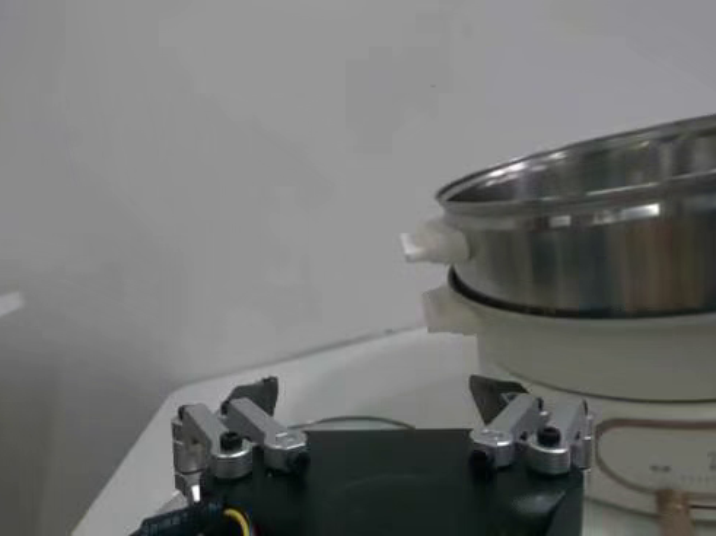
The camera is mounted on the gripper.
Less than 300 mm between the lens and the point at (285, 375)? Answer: no
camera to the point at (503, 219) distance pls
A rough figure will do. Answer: 293 mm
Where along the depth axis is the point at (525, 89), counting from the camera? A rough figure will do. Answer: 642 mm
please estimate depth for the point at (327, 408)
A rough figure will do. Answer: 550 mm
